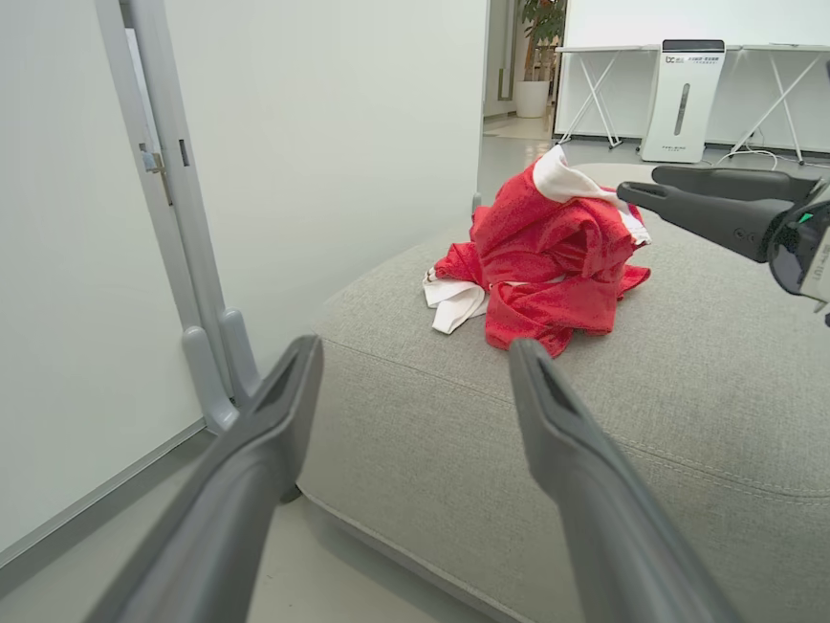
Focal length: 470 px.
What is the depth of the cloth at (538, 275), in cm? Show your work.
True size ≈ 15.0 cm
Endpoints: (487, 340), (609, 189)
Apparent size = √((609 − 487)² + (340 − 189)²) = 194 px
Distance = focal length × true size / apparent size = 470 × 15.0 / 194 = 36.3 cm
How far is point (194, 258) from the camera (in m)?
0.66
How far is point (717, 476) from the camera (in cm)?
30.9
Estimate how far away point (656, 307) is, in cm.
43.1
